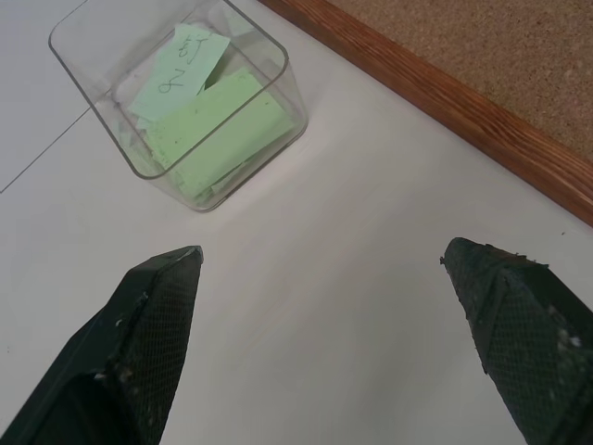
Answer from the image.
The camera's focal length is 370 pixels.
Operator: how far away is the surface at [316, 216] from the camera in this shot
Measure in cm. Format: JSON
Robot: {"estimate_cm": 21.0}
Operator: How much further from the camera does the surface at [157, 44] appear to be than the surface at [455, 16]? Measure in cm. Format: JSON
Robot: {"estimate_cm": 6.6}
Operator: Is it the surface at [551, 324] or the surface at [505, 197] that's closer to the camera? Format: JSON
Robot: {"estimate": "surface at [551, 324]"}
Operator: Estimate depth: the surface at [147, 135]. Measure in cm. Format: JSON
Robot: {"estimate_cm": 24.6}
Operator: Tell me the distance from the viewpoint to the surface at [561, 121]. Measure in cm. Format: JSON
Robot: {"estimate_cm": 18.8}
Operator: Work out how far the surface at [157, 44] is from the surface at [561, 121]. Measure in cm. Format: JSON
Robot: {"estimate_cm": 28.4}
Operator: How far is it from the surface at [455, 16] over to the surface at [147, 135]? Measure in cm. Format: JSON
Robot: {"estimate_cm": 21.3}
